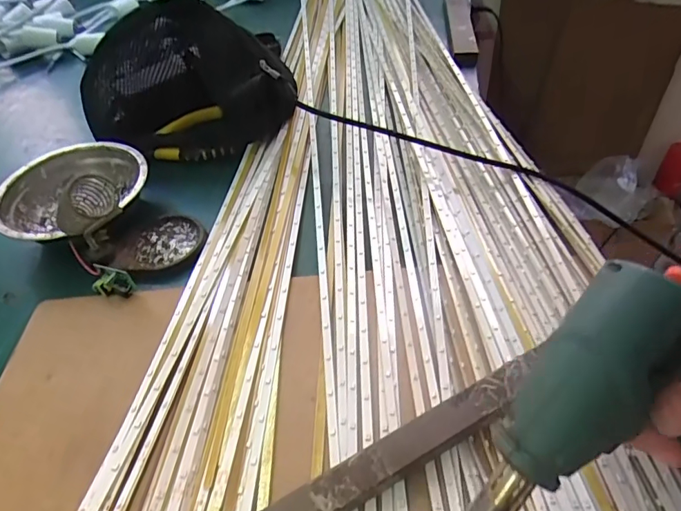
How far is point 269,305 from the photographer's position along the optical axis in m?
0.34

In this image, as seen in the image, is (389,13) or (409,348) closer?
(409,348)

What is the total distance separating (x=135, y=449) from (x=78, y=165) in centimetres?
29.1

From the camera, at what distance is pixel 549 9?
0.71 metres

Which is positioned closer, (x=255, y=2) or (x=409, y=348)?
(x=409, y=348)

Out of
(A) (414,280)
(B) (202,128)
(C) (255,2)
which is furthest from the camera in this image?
(C) (255,2)

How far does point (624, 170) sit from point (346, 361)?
86.8 centimetres

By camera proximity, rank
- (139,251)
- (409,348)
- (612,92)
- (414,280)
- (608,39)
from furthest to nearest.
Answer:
(612,92) > (608,39) > (139,251) > (414,280) > (409,348)

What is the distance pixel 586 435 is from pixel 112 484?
0.789 feet

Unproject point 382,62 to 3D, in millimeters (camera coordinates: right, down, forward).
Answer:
(48, -221, 538)

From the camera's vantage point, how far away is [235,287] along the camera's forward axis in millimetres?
359

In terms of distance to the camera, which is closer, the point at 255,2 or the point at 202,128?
the point at 202,128

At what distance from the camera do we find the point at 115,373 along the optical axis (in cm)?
32.2

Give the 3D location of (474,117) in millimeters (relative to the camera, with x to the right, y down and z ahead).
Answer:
(133, -137, 465)

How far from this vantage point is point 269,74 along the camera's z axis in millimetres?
447

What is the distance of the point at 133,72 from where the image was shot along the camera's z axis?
0.47 meters

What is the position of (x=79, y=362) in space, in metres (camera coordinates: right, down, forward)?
(-0.181, 0.075, 0.329)

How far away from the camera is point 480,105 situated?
0.47 m

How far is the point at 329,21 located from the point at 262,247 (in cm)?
36.9

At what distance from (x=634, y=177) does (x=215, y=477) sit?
37.31 inches

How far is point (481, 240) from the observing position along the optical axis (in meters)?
0.37

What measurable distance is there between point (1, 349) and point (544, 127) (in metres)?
1.02

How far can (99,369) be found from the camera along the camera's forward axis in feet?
1.07
